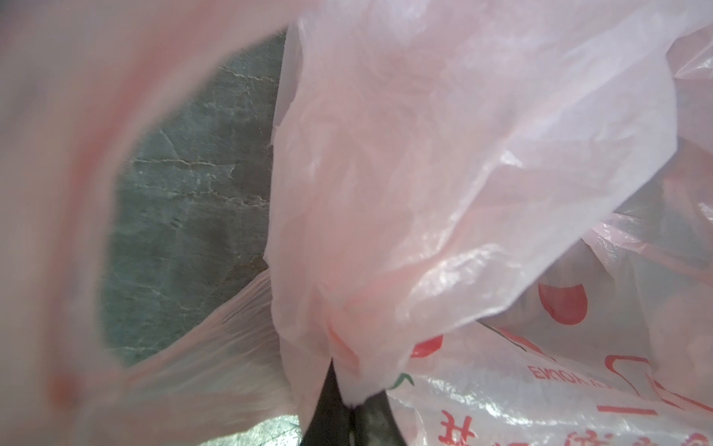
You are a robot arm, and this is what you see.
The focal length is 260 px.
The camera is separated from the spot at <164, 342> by 10.4 centimetres.
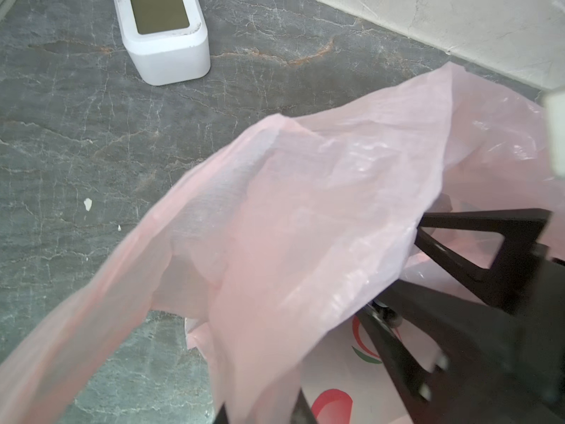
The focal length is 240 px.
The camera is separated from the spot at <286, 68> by 28.1 centimetres.
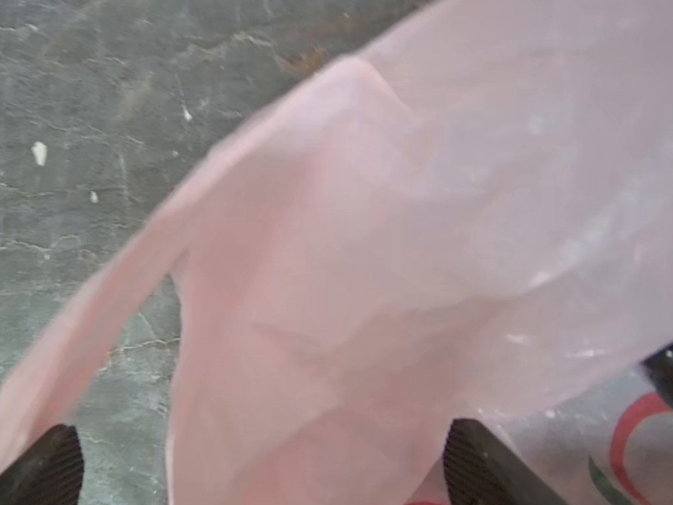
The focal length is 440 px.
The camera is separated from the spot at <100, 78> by 17.9 centimetres.
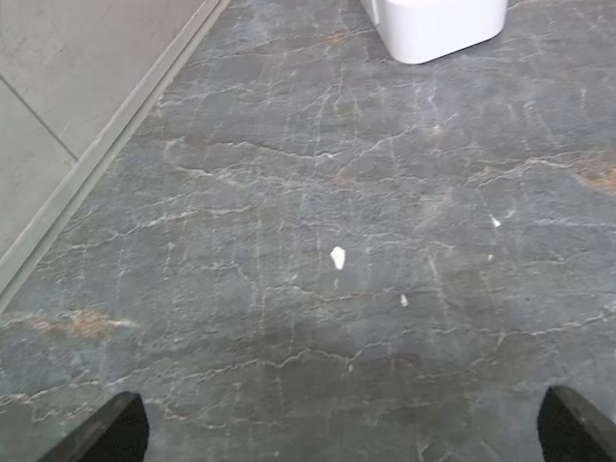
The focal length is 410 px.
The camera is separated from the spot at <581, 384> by 13.6 centimetres.
